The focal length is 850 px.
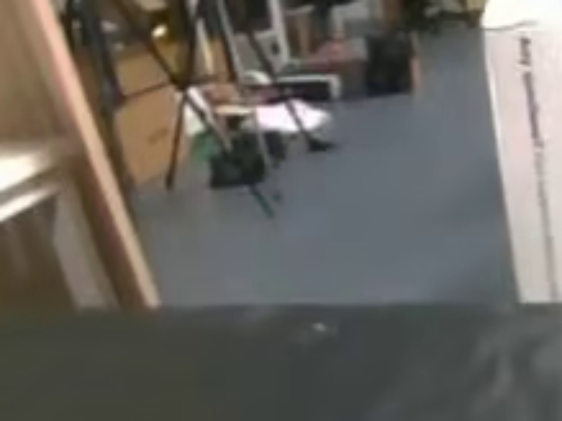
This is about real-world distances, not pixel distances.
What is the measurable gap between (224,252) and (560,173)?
212.2cm

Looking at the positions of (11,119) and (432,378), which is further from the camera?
(11,119)

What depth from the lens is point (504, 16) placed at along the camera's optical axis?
115.7 centimetres

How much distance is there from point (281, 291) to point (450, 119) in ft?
6.18

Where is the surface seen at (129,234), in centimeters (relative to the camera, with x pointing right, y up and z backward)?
(-21.0, -3.9, -131.3)

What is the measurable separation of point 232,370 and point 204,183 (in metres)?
3.52

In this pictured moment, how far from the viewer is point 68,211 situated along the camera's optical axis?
4.610 feet

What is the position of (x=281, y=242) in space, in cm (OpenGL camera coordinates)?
(0.9, -11.8, -316.1)

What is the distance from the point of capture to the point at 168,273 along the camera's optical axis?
122.25 inches

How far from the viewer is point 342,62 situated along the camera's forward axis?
5314mm

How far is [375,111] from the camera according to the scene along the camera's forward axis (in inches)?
186.40

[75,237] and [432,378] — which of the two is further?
[75,237]

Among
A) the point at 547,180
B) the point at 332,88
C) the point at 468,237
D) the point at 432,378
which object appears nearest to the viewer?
the point at 432,378

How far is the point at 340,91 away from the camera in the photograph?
5.25 m

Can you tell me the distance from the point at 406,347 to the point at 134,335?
0.680 ft

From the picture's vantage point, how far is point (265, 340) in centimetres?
57.7

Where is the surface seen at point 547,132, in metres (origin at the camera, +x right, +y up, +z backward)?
(0.358, 0.110, -1.119)

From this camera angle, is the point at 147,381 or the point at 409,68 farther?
the point at 409,68

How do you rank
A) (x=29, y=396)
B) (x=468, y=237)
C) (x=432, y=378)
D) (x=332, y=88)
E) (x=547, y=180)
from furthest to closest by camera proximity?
1. (x=332, y=88)
2. (x=468, y=237)
3. (x=547, y=180)
4. (x=29, y=396)
5. (x=432, y=378)

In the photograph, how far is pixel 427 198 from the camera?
325.7 centimetres

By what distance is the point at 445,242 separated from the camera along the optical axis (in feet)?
9.30

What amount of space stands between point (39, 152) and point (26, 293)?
37.4cm

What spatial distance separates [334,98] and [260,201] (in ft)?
5.57
